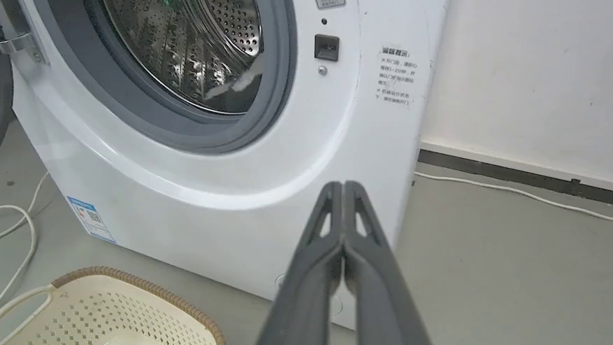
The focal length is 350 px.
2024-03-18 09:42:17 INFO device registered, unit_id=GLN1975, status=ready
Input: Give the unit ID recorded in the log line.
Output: GLN1975
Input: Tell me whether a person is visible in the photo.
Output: No, nobody is visible.
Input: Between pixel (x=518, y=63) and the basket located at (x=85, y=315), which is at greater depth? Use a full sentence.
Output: Comparing pixel (x=518, y=63) with the basket located at (x=85, y=315), the object at greater depth is pixel (x=518, y=63).
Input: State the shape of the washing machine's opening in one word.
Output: Round
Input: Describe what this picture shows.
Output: A gripper points toward a white front-loading washing machine with its door open, with a cream-colored perforated basket on the grey floor nearby.
